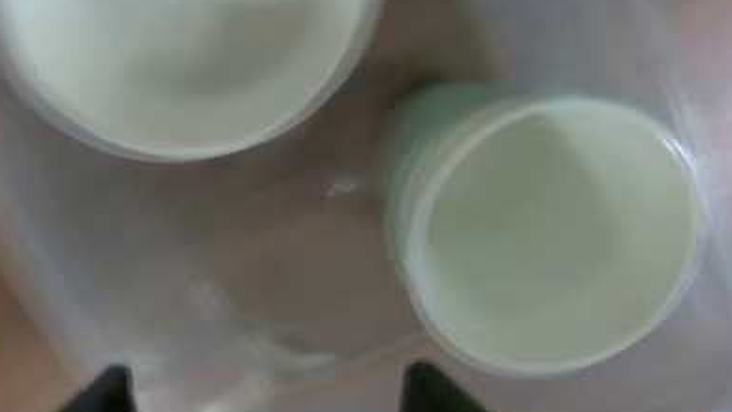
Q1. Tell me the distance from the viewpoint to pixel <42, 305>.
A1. 27.8cm

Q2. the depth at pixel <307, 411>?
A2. 30.8cm

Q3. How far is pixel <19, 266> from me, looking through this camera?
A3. 27.1cm

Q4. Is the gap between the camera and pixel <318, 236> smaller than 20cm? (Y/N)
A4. N

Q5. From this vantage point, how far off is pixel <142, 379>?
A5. 29.4cm

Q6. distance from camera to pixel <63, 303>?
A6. 27.8cm

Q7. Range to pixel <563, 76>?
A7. 27.4cm

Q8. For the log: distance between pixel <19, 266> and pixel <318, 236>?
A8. 14.3cm

